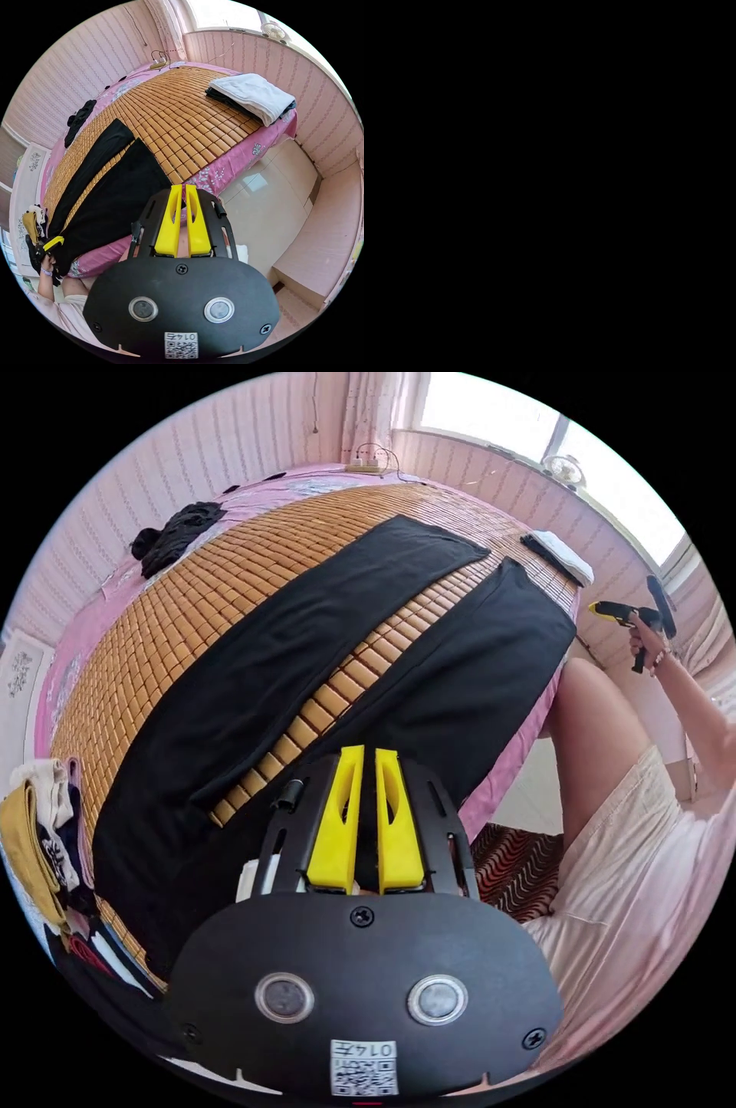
Less than 90 centimeters between the lens and point 129,104? Yes or no?
Yes
Between the pants located at 113,190 and point 267,162, how much farther out is the latter in cm?
42.5 centimeters
Okay, point 95,123 versus point 111,216: which one's closer to the camera?
Point 111,216
